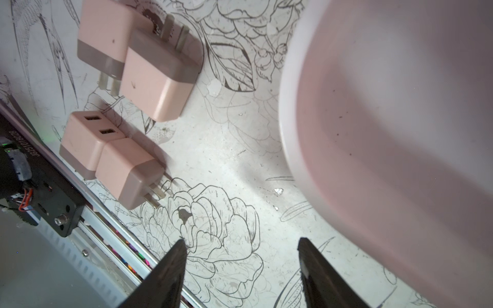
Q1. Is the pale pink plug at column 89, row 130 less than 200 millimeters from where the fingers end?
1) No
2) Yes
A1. 2

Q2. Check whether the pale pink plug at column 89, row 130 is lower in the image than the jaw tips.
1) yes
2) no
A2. 2

